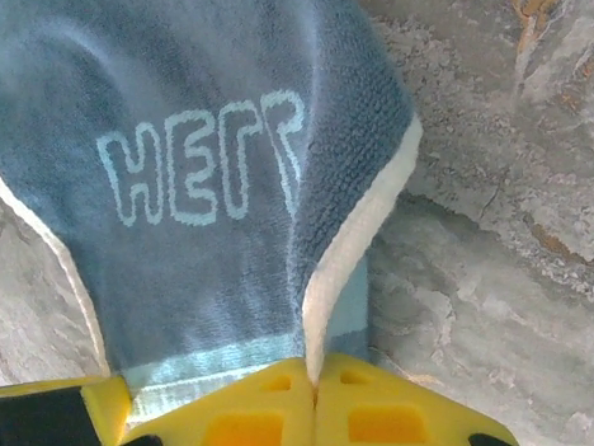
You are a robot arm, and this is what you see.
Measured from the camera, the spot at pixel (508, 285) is 5.8 in away.
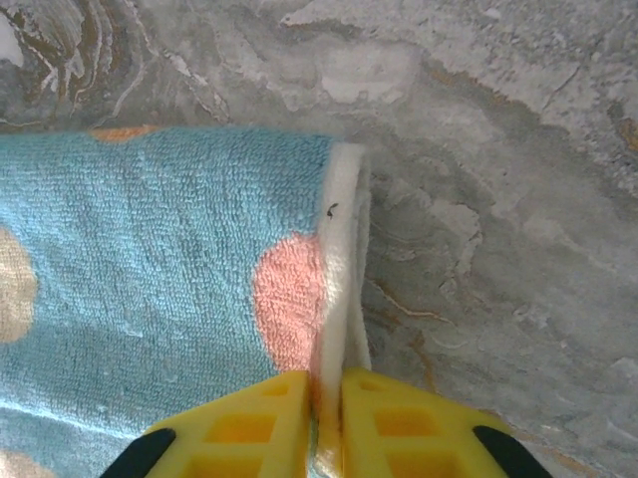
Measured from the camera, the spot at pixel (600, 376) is 3.5 in away.
